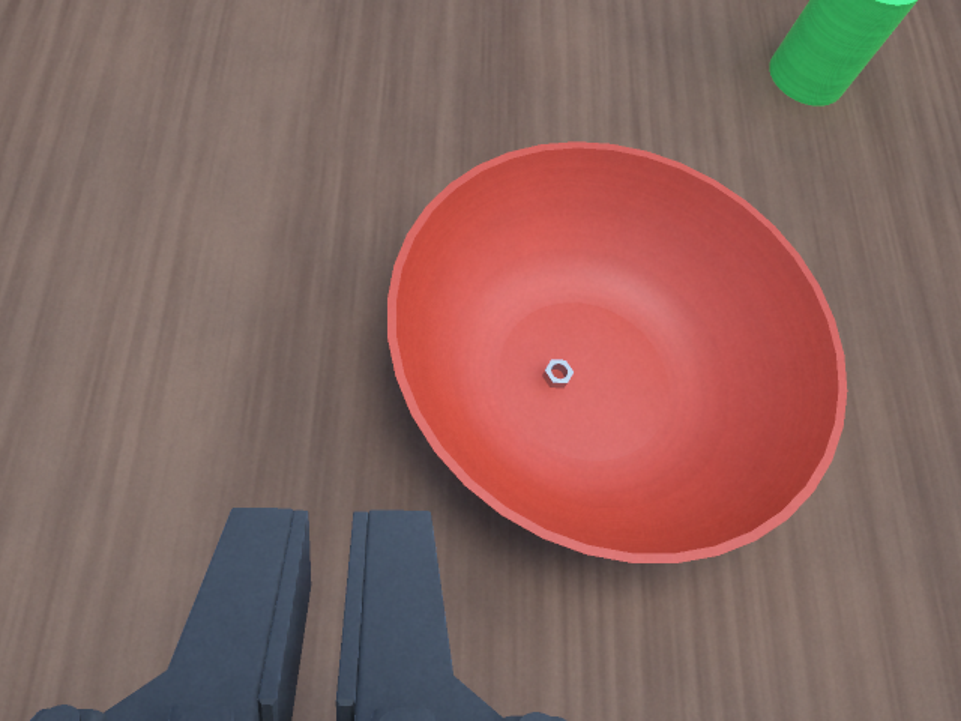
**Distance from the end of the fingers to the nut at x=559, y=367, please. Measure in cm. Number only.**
21.2

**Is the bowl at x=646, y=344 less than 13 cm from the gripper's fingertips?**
No.

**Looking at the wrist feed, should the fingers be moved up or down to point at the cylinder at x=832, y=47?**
up

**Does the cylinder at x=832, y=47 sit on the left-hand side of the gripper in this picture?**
No.

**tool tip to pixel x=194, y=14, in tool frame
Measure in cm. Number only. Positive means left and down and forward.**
(+8.6, -4.8, +31.9)

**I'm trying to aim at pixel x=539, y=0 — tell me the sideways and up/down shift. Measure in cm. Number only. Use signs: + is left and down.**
(-7.7, -5.1)

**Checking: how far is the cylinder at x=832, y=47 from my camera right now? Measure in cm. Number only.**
39.2

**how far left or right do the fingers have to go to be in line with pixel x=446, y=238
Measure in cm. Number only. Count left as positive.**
-2.6

